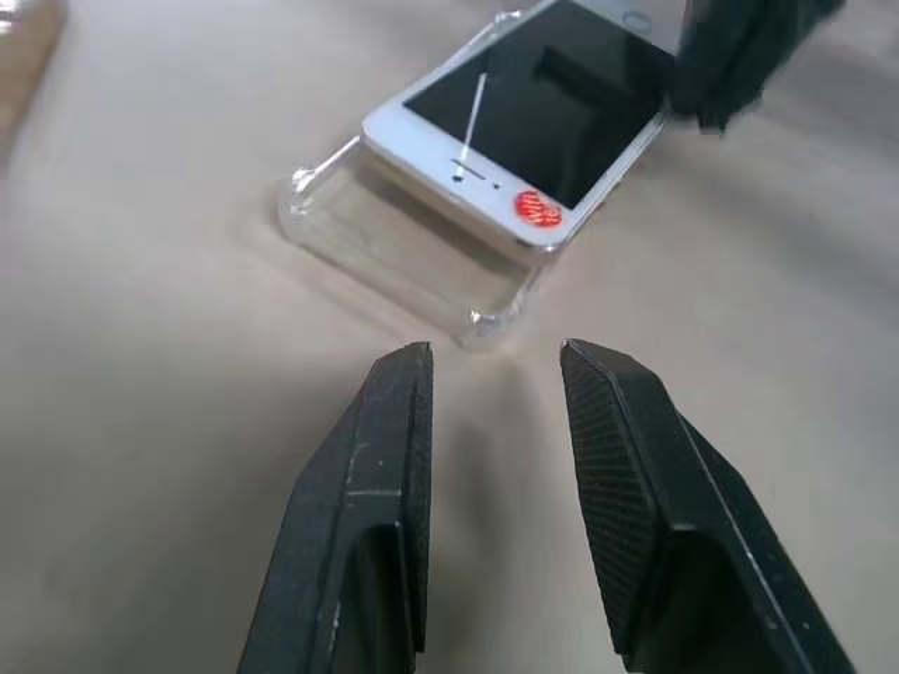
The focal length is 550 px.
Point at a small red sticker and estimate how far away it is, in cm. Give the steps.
Pixel: (541, 214)
Endpoints: (516, 196), (556, 225)
Apparent size = √((556 − 516)² + (225 − 196)²) = 49 px
Actual size ≈ 1.1 cm
Distance = focal length × actual size / apparent size = 550 × 1.1 / 49 = 12.3 cm
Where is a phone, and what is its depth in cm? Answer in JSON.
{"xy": [516, 136], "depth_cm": 13.2}
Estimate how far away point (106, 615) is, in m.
0.075
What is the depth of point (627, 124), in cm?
14.3
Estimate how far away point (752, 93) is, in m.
0.135
